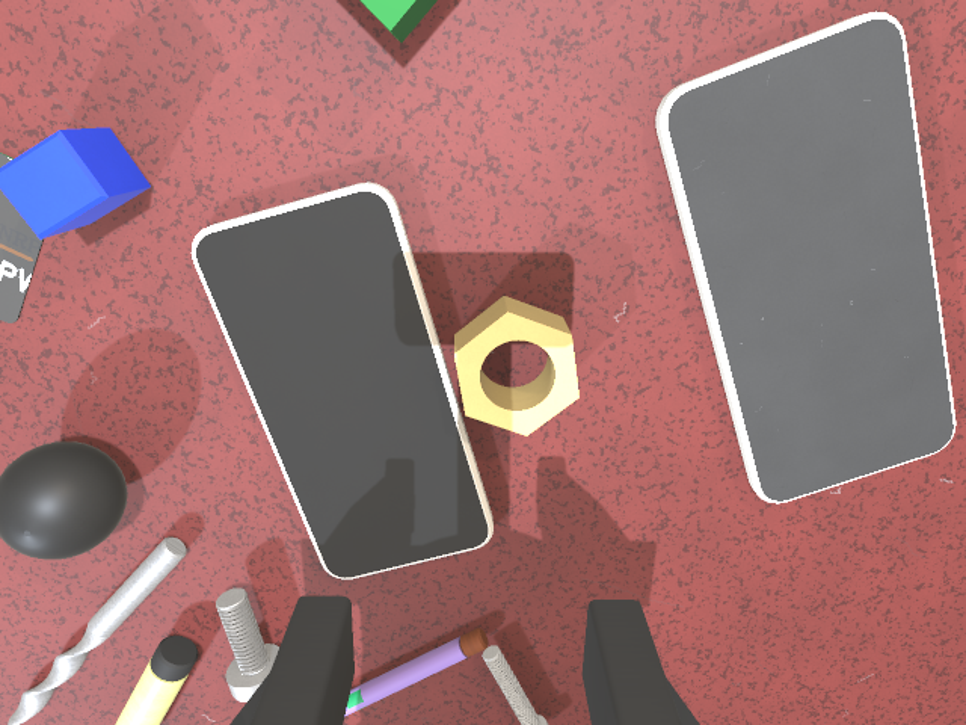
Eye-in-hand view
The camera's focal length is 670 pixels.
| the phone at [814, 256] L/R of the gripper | right |
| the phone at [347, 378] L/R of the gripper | left |
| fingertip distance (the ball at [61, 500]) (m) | 0.17 |
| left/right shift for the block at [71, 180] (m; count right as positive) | -0.11 |
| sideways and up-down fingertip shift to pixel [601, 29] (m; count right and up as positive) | [0.04, 0.11] |
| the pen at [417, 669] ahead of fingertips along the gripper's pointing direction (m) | 0.13 |
